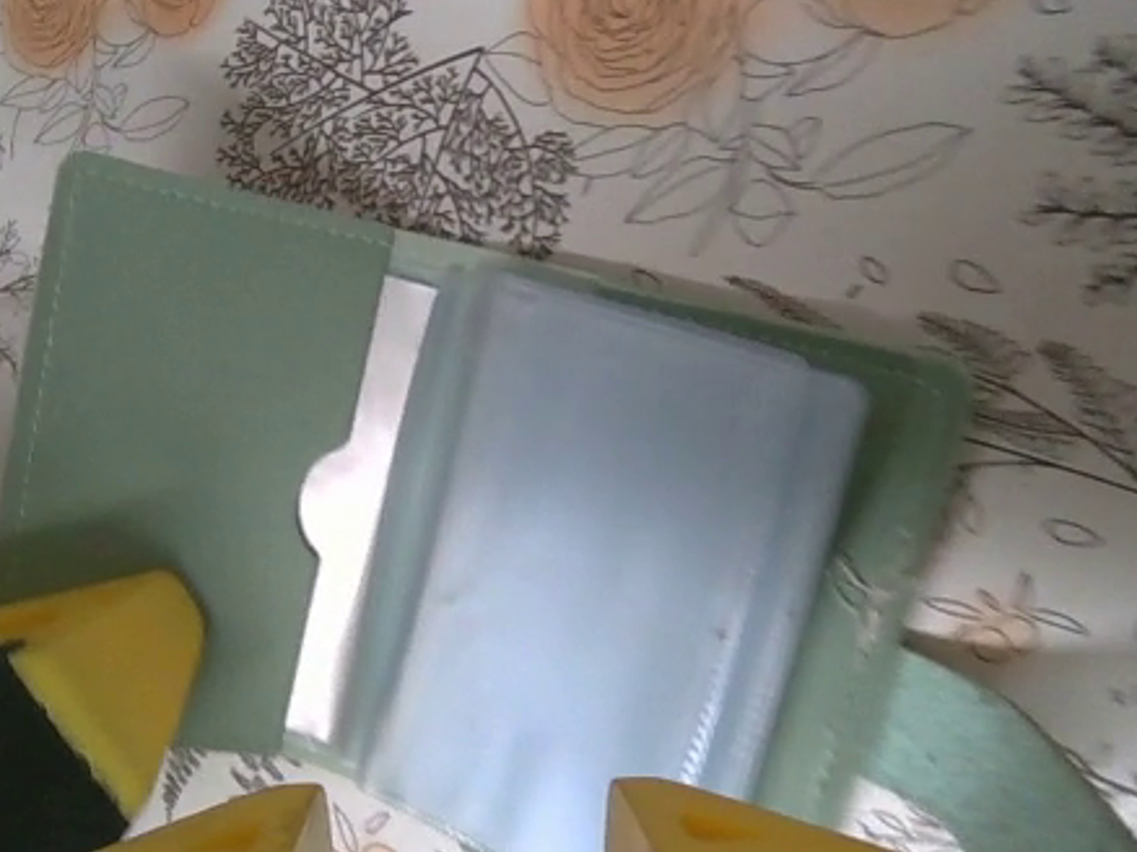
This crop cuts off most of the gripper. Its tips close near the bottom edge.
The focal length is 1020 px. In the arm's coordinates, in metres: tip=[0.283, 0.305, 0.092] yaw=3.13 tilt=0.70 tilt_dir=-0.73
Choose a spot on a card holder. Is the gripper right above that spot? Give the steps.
Card holder: pixel (632, 520)
Going straight down, the gripper lands at: (715, 671)
Offset right in the picture ~ -0.013 m
Offset up in the picture ~ 0.023 m
Picture right, in the arm's axes = (cos(yaw), sin(yaw)) = (cos(3.13), sin(3.13)) = (-1.000, 0.012)
Picture up, in the arm's axes = (-sin(yaw), cos(yaw)) = (-0.012, -1.000)
Move = offset right * picture right + offset up * picture up = -0.013 * (-1.000, 0.012) + 0.023 * (-0.012, -1.000) = (0.013, -0.023) m
New position = tip + move = (0.283, 0.305) + (0.013, -0.023) = (0.296, 0.282) m
Distance to move = sqrt(0.013**2 + (-0.023)**2) = 0.026 m
Lined up (within 0.02 m)? 0.026 >= 0.02, so no
